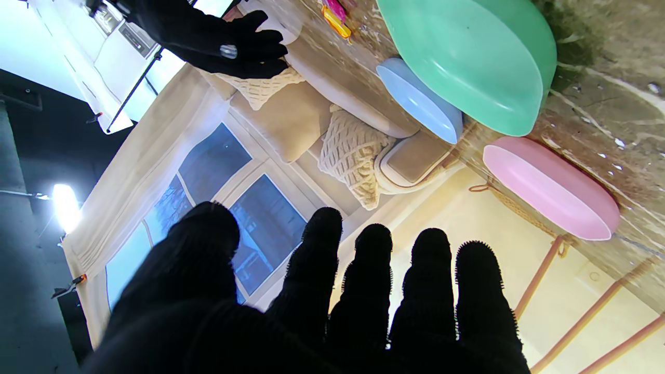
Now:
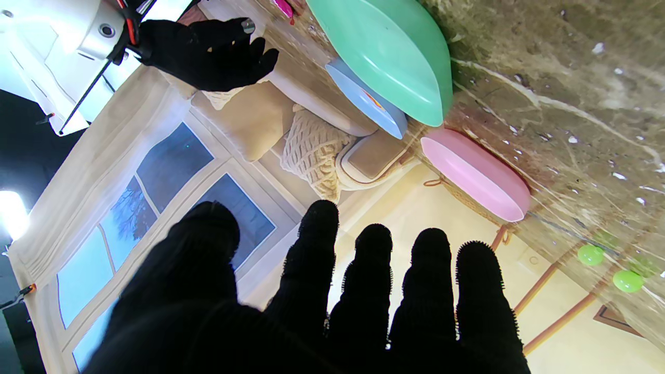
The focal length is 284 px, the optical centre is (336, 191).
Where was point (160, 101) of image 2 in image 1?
[200, 101]
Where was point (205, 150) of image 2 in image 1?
[244, 150]
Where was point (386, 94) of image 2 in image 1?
[453, 98]
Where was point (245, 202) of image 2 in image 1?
[283, 204]
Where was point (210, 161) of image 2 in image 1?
[248, 161]
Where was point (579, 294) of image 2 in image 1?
[648, 316]
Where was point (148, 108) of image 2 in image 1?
[189, 109]
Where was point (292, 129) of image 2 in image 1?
[329, 129]
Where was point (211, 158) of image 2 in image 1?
[249, 158]
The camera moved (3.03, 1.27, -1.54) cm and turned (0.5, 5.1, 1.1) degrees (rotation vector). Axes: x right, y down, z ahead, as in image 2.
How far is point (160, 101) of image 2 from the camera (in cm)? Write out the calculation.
Match in image 1: (200, 101)
Lens distortion: small
Corrected for the turn = (200, 101) rotated by (-0.5, -5.1, -1.1) degrees = (166, 102)
Disparity in x = 166 - 160 = 6 px, too small to triangulate
Estimated depth ~ 88.4 cm
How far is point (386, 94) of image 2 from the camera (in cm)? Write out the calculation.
Match in image 1: (453, 98)
Lens distortion: small
Corrected for the turn = (453, 98) rotated by (-0.5, -5.1, -1.1) degrees = (422, 102)
Disparity in x = 422 - 386 = 36 px
Pixels from centre = 422 - 336 = 86 px
Depth = (focal length * move right - pixels from centre * move ahead) / disparity = (284 * 3.03 - 86 * (-1.54)) / 36 = (860.52 - (-132.44)) / 36 = 992.96 / 36 = 27.6 cm
